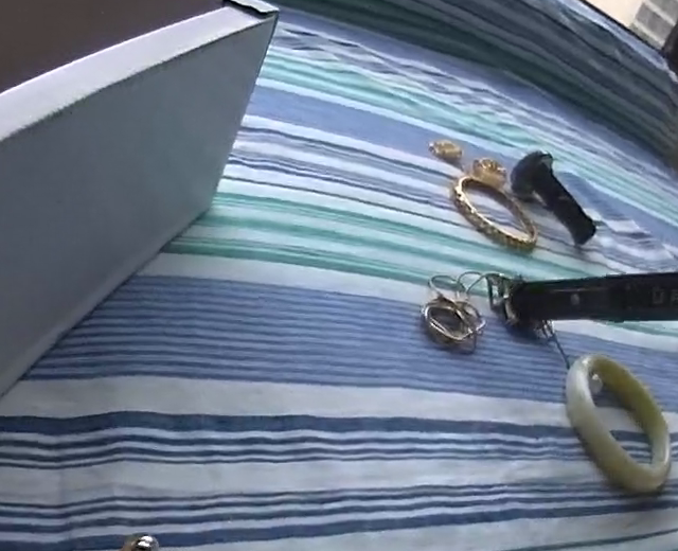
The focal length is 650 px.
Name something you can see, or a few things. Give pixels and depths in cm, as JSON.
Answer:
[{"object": "striped bedspread", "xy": [353, 477], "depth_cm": 22.0}]

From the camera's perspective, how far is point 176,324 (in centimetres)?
23.6

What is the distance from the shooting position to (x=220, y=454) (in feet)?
0.67

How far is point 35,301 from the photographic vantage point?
174 mm

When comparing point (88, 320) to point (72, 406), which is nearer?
point (72, 406)

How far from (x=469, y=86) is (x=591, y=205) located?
17.9cm

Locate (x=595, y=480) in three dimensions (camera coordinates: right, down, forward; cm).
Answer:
(12.7, 8.6, 28.6)

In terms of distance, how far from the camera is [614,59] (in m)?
0.82

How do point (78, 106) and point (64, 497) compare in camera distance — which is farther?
point (64, 497)

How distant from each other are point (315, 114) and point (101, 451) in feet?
0.99

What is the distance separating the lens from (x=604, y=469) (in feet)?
0.96

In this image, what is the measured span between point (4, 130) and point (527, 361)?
0.27m

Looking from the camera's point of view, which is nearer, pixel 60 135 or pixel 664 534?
pixel 60 135

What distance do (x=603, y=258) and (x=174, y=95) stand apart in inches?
15.29

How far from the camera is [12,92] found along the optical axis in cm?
13.2

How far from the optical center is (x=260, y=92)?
425 millimetres

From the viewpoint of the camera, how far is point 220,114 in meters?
0.25

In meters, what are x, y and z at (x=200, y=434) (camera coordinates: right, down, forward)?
(-0.045, 0.052, 0.205)
